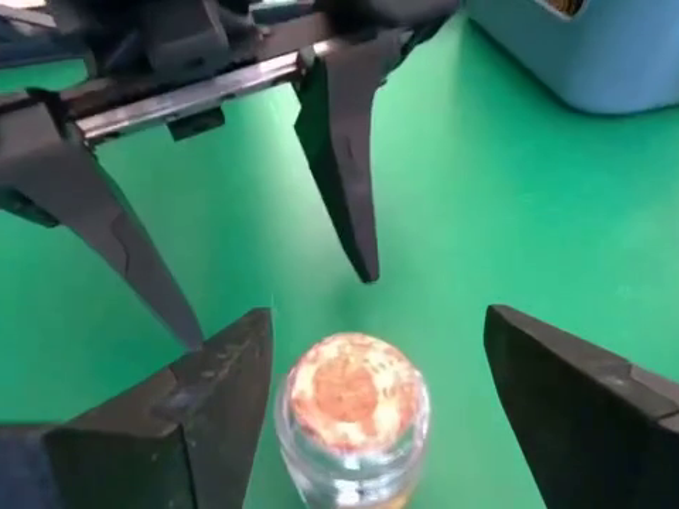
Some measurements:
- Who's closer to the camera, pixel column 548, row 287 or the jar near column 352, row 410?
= jar near column 352, row 410
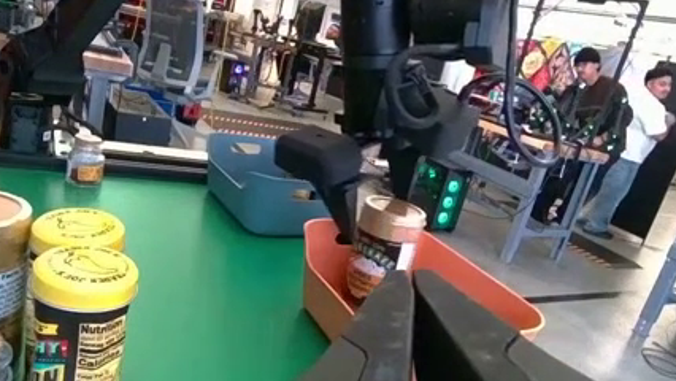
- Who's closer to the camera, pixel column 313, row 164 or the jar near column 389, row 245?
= pixel column 313, row 164
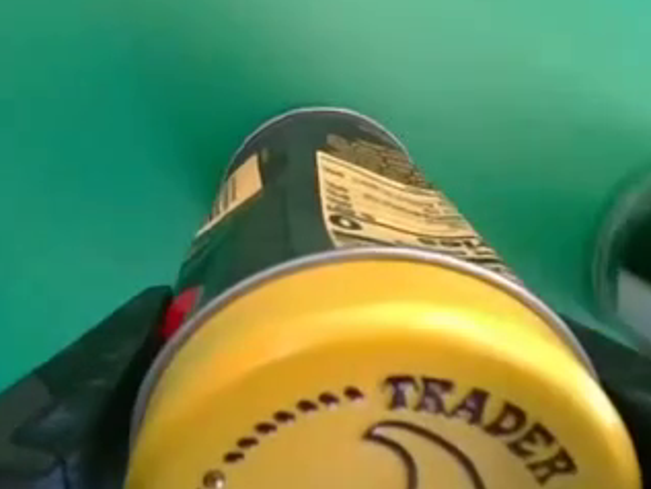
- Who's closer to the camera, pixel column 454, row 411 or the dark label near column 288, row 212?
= pixel column 454, row 411
